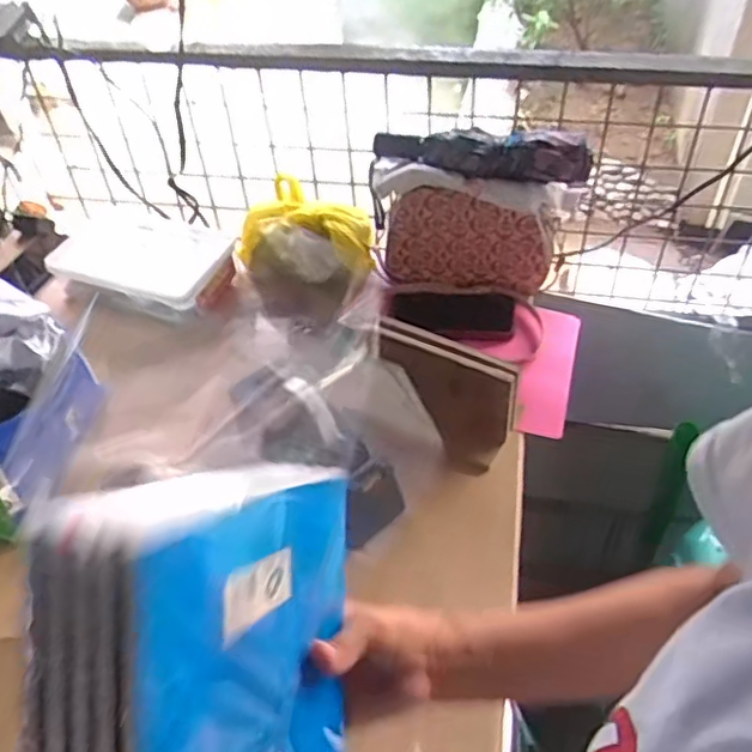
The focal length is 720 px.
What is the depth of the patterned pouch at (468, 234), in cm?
99.8
